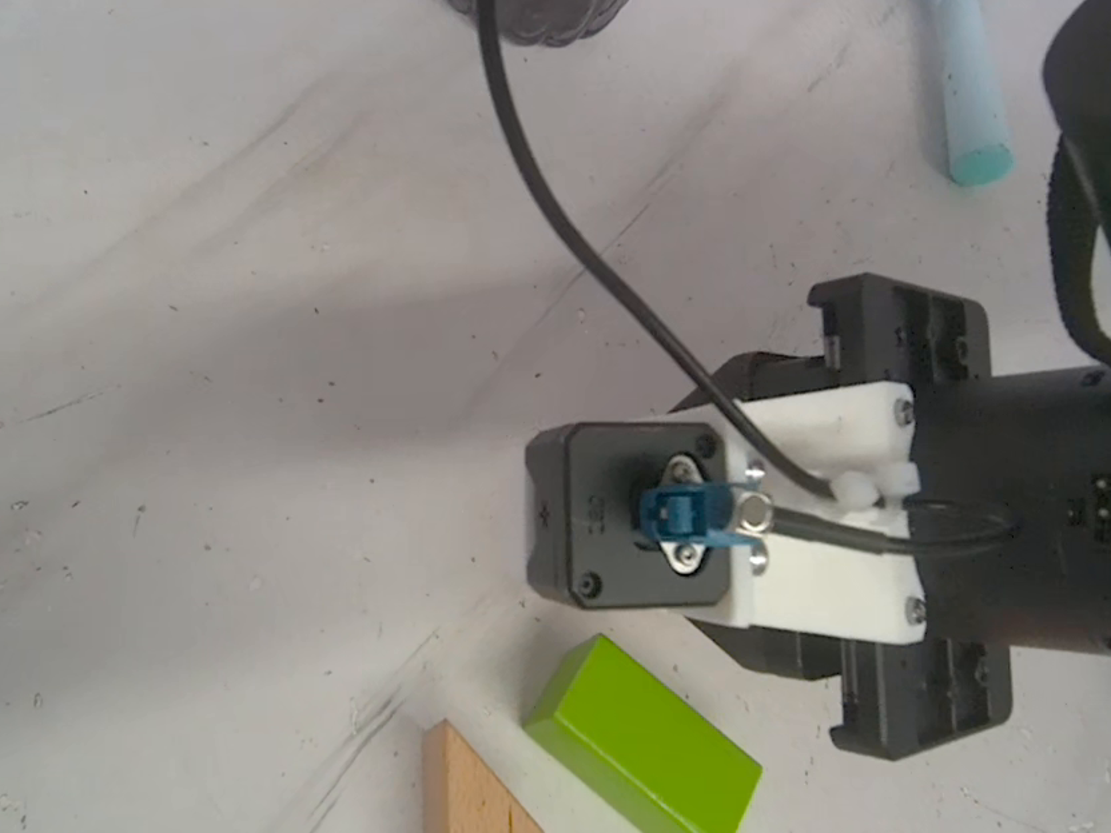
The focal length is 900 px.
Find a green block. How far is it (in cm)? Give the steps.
Position in the image: (612, 721)
Endpoints: (607, 801), (688, 704)
Size in the image = √((688 − 607)² + (801 − 704)²) = 126 px
Actual size ≈ 3.6 cm
Distance = focal length × actual size / size in the image = 900 × 3.6 / 126 = 25.7 cm
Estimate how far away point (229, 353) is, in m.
0.314
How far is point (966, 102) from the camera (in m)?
0.429
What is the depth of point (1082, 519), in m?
0.174
